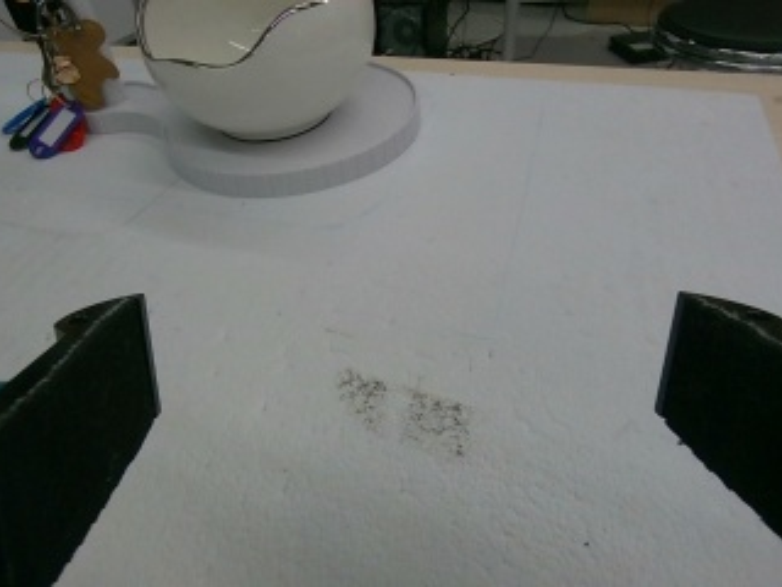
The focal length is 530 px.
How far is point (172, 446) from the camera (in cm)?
18.8
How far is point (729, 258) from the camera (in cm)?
22.9
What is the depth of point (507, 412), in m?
0.185
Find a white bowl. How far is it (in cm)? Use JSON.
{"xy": [257, 62], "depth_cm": 25.9}
